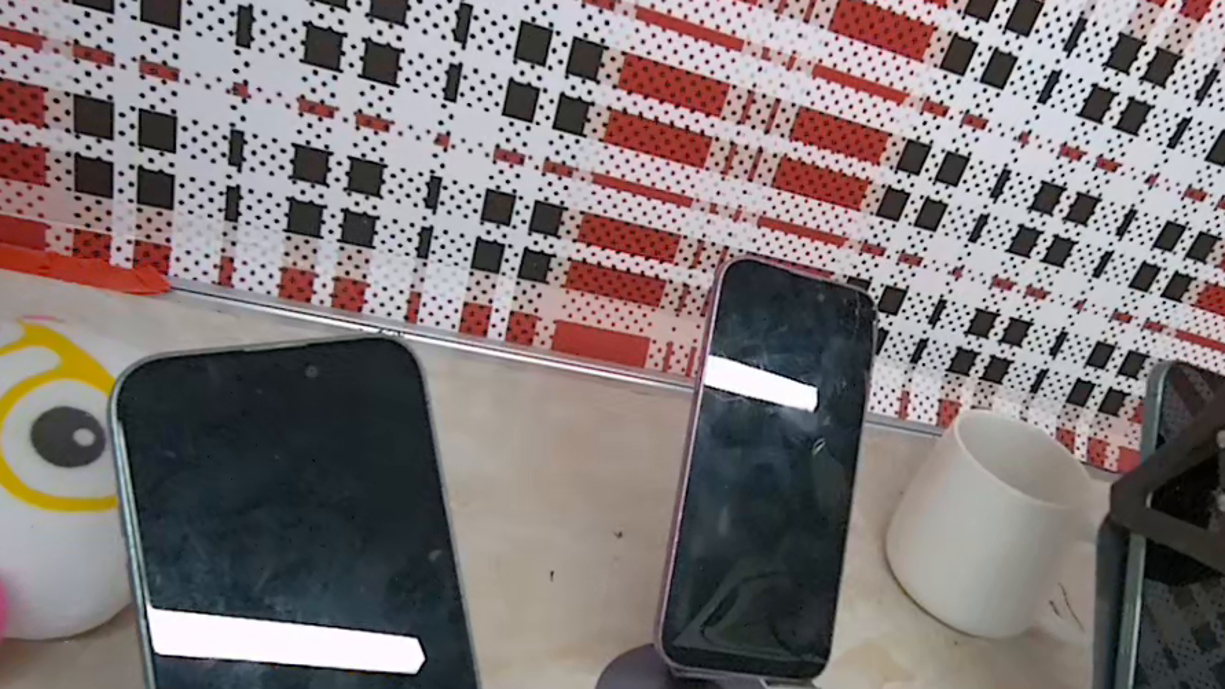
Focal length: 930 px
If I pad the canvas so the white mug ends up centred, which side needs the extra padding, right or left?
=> right
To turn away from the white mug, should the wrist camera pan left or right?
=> left
